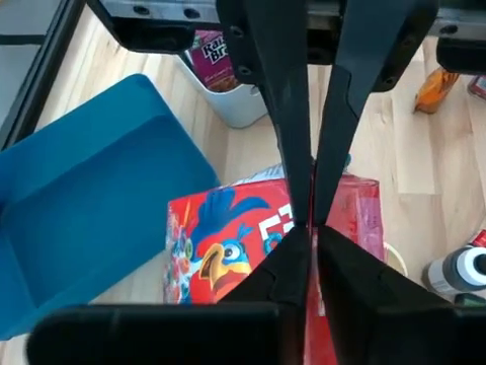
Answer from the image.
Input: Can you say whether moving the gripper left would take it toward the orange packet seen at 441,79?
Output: No.
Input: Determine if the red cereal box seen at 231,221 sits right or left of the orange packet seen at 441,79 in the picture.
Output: Left.
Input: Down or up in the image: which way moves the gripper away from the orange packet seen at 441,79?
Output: Down.
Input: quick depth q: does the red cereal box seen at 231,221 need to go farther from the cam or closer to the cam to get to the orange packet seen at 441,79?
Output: Farther.
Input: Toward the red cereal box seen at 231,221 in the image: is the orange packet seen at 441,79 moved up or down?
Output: Down.
